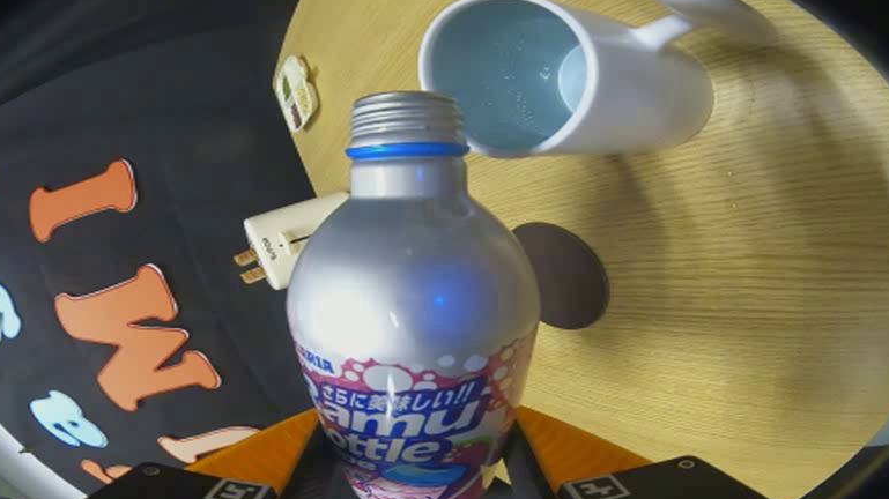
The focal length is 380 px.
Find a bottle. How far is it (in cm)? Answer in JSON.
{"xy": [414, 295], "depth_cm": 7.9}
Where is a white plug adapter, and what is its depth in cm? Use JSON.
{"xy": [281, 228], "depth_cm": 37.2}
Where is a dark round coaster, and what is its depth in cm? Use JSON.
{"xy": [563, 260], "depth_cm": 21.0}
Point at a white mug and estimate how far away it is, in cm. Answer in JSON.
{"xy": [573, 83], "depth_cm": 14.1}
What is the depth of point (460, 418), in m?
0.091
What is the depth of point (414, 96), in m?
0.081
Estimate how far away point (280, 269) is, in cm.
38.1
